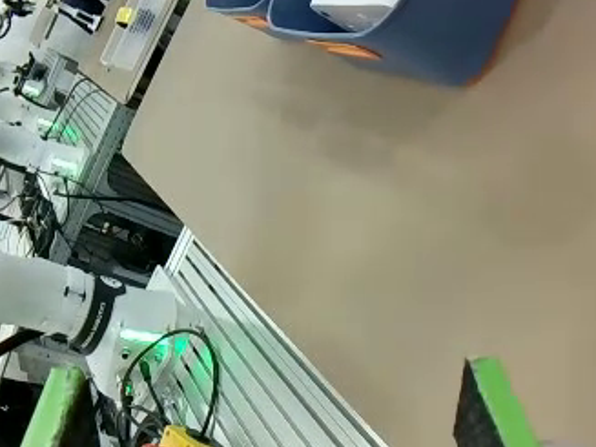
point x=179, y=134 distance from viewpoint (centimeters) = 92.5
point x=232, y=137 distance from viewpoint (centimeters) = 76.9
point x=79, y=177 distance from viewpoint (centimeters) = 216.5
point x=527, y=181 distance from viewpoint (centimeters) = 39.0
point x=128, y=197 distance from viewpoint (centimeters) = 224.5
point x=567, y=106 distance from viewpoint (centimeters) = 38.0
